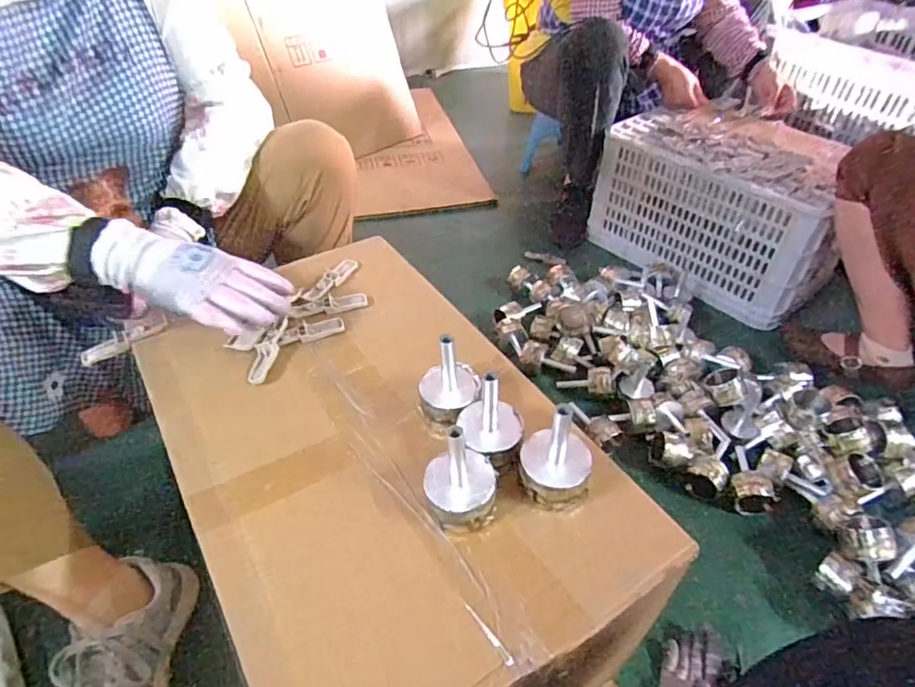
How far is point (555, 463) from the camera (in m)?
0.454
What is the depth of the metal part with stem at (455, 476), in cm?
46.5
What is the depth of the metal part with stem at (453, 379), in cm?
54.4
